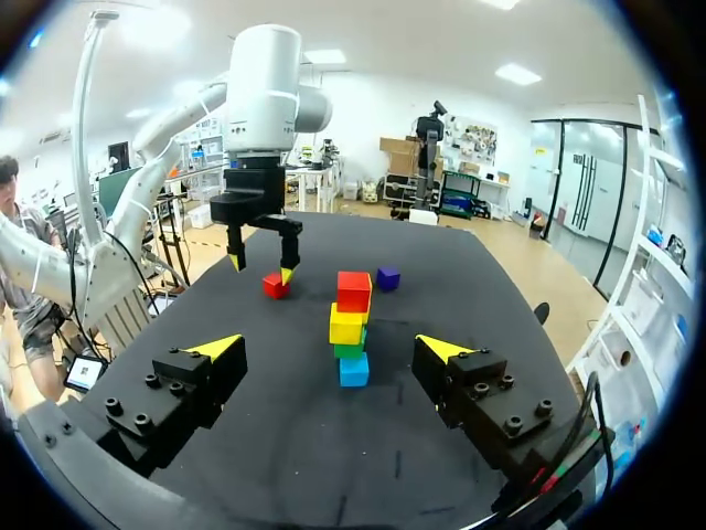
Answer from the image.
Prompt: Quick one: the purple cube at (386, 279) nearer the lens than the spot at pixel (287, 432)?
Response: no

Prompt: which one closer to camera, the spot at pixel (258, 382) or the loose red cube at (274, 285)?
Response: the spot at pixel (258, 382)

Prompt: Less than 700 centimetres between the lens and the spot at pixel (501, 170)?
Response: yes

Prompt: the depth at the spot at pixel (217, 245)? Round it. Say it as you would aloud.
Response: two hundred thirty-six centimetres

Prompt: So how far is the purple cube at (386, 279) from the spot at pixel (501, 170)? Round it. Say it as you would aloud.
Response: five hundred nineteen centimetres

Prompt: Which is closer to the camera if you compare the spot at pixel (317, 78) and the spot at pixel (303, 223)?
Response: the spot at pixel (303, 223)

